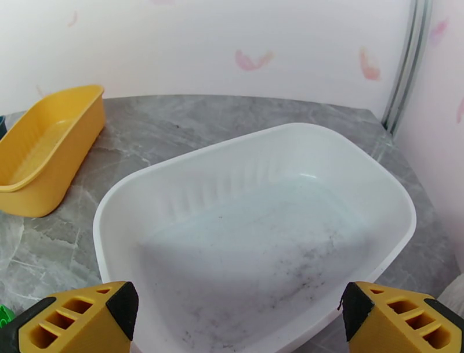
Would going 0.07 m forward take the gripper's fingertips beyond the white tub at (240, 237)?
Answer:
no
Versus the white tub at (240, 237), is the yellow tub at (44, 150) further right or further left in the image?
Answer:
left
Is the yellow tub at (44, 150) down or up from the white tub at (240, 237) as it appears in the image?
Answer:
up
